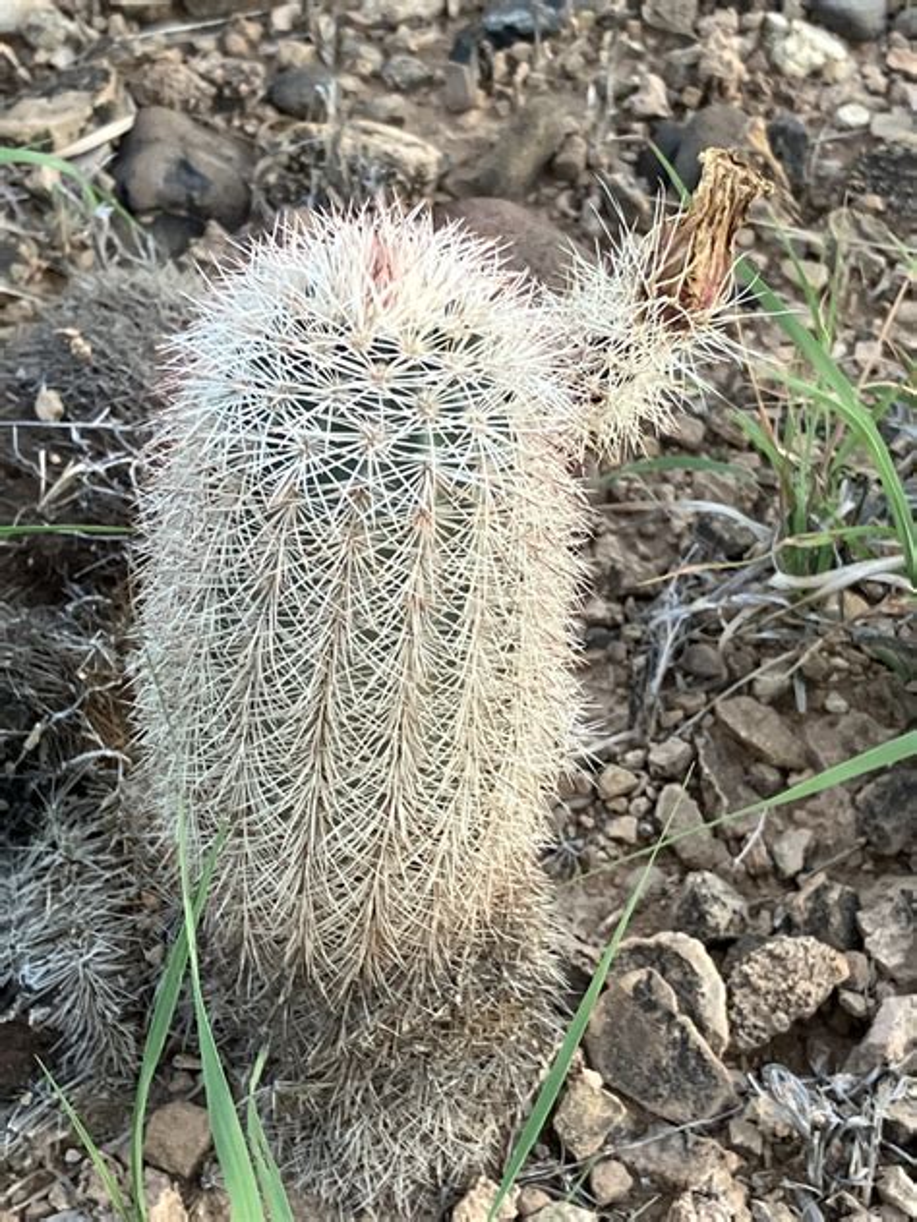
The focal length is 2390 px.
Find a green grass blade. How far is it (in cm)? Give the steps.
Pixel: (569, 1047)
Edges: (488, 1221), (662, 842)
Size in the image = √((662 - 488)² + (1221 - 842)²) = 417 px
Actual size ≈ 6.0 cm
Depth = focal length · actual size / size in the image = 2390 · 6.0 / 417 = 34.4 cm
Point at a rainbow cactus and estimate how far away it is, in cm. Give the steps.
Pixel: (385, 668)
Edges: (354, 1209), (409, 219)
Size in the image = √((409 - 354)² + (1209 - 219)²) = 992 px
Actual size ≈ 14.6 cm
Depth = focal length · actual size / size in the image = 2390 · 14.6 / 992 = 35.2 cm
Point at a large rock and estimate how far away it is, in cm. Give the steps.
Pixel: (656, 1050)
Edges: (606, 990), (710, 1114)
Size in the image = √((710 - 606)² + (1114 - 990)²) = 162 px
Actual size ≈ 2.8 cm
Depth = focal length · actual size / size in the image = 2390 · 2.8 / 162 = 41.3 cm
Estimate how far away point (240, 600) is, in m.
0.341
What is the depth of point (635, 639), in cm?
49.0
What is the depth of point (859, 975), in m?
0.425
